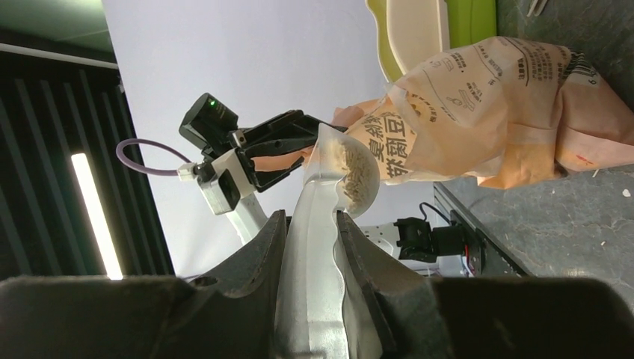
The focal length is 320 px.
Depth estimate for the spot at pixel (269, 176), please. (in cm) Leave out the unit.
39

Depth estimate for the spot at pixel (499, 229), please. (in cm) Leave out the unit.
51

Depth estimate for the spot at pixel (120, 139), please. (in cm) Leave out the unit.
244

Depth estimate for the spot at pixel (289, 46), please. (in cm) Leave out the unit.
93

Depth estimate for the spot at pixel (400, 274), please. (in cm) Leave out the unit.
8

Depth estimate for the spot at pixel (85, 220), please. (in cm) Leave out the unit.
207

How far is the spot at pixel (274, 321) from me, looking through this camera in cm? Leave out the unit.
9

